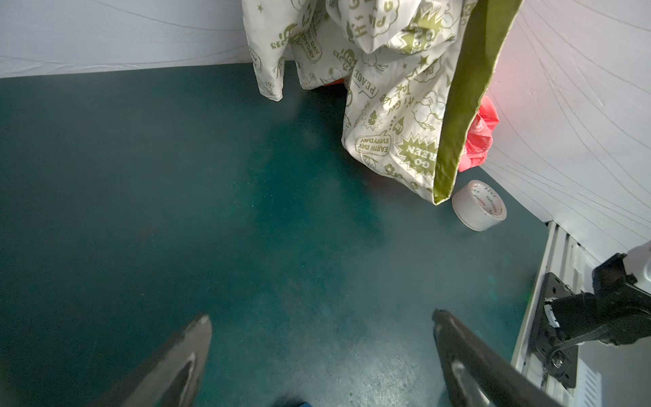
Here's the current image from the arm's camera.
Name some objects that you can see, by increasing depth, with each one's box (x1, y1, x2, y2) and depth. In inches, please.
- white tape roll: [452, 180, 507, 231], 17.8 in
- red plastic bag: [458, 95, 499, 172], 20.7 in

